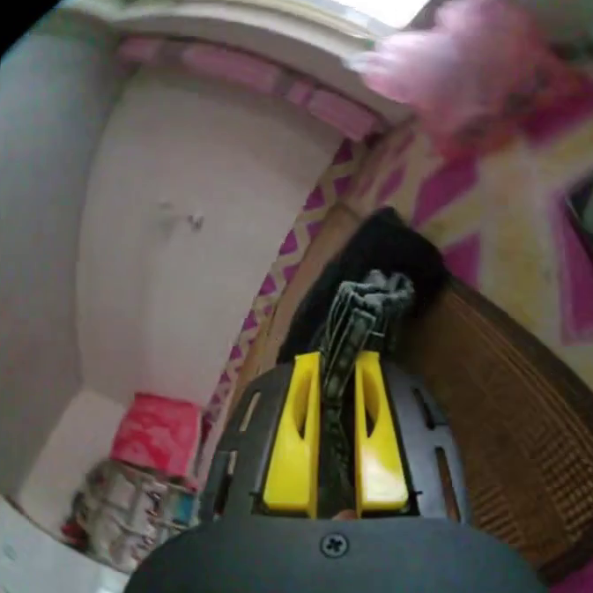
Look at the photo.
Input: From the camera's point of view, how much farther is point (556, 253) than point (559, 373), in cm?
Output: Approximately 5 cm
Input: How far does the camera sit from point (266, 270), in cm?
Output: Approximately 215 cm
Input: What's the depth of point (181, 227) in this frame, in cm?
Output: Approximately 200 cm
Input: Between point (266, 270) and point (206, 424), how far is it, in cm?
Output: Approximately 208 cm
Input: Say the depth of point (206, 424). I need it in cm.
Output: Approximately 280 cm
Input: Depth estimate for point (198, 361), please. I need it in cm.
Output: Approximately 255 cm
Input: Compute the depth of point (181, 397) in camera coordinates. I need it in cm.
Output: Approximately 280 cm
Input: Determine the distance from point (181, 227) to point (559, 373). I need it in cm.
Output: Approximately 230 cm
